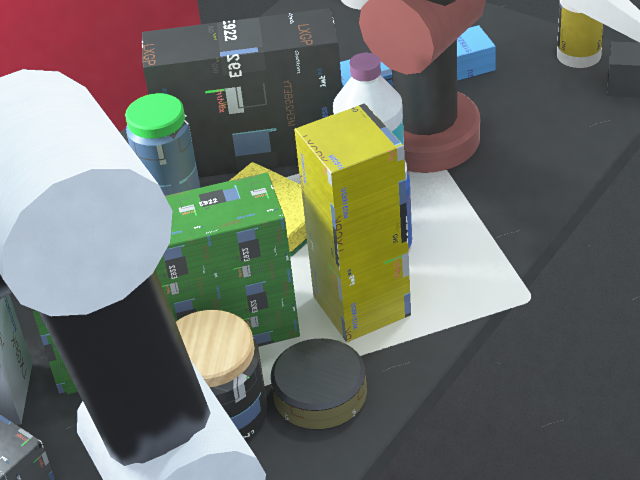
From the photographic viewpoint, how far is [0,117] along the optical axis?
79.2 cm

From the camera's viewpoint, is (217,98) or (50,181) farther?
(217,98)

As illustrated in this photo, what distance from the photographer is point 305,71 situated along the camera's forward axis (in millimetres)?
1375

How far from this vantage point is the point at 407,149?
1412 mm

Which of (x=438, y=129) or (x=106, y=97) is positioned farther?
(x=106, y=97)

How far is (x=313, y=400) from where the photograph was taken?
3.827 feet

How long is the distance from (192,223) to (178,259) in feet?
0.111

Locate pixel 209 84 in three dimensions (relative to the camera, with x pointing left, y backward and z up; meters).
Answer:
(0.113, -1.373, 0.160)

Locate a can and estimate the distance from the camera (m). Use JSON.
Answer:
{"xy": [319, 383], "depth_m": 1.180}

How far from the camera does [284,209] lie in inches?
53.60

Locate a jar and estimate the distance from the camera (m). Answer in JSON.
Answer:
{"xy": [163, 141], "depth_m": 1.322}

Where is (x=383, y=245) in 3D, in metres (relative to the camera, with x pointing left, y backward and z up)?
(-0.057, -1.201, -0.005)

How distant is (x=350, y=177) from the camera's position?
44.51 inches

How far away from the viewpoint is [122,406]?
90.8 centimetres

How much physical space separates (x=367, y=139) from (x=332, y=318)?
0.681ft

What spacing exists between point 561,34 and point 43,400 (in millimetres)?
721

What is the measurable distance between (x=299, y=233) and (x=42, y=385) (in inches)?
11.56

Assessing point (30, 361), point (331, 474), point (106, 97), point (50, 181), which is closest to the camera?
point (50, 181)

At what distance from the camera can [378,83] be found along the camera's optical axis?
1309 mm
